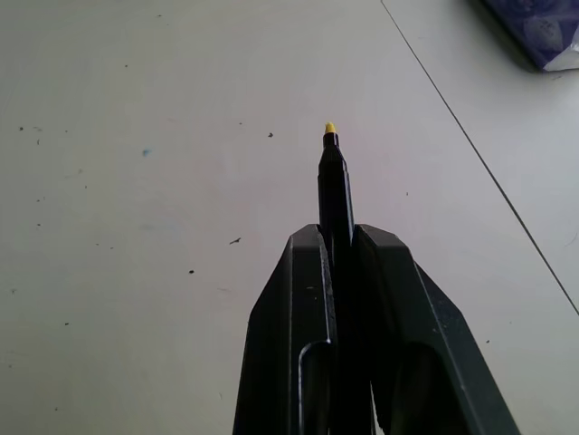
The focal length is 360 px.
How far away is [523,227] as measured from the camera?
223mm

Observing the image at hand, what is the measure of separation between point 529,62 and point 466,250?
0.220 m

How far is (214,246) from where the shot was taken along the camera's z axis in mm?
171

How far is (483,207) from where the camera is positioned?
0.223 meters

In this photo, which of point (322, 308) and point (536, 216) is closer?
point (322, 308)

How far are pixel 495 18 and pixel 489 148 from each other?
0.571ft

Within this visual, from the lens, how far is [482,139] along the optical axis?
250mm

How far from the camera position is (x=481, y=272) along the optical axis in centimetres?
20.0

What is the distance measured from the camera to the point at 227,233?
0.176m

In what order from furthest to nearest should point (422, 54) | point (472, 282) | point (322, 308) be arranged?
point (422, 54) → point (472, 282) → point (322, 308)

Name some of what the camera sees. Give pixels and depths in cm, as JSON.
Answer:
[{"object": "marker", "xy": [334, 185], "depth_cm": 9.6}]

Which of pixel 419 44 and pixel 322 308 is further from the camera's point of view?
pixel 419 44

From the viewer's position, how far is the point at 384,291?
0.211ft

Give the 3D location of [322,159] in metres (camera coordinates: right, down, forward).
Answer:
(0.011, -0.016, 0.102)

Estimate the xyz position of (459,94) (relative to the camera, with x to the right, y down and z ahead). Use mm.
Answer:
(131, -92, 266)

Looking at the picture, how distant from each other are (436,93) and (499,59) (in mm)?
93

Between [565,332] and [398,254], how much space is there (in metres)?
0.193

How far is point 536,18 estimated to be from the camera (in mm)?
300
